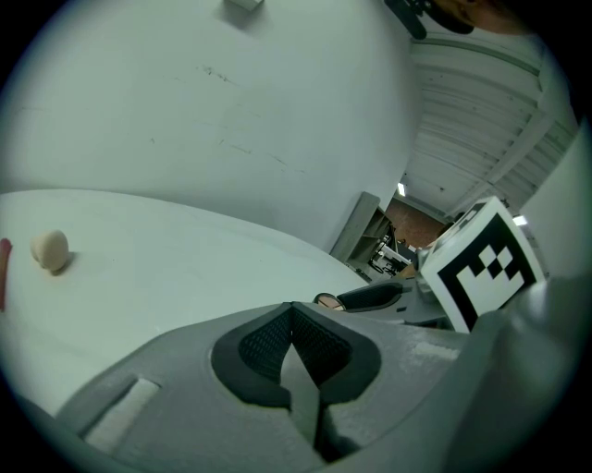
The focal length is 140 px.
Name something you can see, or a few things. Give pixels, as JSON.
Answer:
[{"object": "sponge", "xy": [49, 248]}]

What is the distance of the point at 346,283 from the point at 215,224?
30.2 centimetres

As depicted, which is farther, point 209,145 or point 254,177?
point 254,177

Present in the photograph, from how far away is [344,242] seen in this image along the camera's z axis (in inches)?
37.38

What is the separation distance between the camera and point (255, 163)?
0.370m

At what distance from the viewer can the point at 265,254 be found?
0.251 m

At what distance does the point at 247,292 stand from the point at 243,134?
0.371 m

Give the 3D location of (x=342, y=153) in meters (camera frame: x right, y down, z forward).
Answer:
(0.225, -0.373, 0.573)

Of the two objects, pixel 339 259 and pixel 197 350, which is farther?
pixel 339 259

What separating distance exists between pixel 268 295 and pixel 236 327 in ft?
0.362

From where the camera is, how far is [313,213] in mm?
654

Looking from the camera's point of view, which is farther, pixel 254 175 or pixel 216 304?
pixel 254 175

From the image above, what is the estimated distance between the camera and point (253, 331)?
0.062 metres

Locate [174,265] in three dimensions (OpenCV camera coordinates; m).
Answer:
(-0.144, 0.038, 0.137)

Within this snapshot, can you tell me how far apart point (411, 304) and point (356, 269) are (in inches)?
51.34

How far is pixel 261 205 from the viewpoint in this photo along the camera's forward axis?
454 millimetres

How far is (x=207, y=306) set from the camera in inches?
4.62

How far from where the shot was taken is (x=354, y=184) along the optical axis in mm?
766
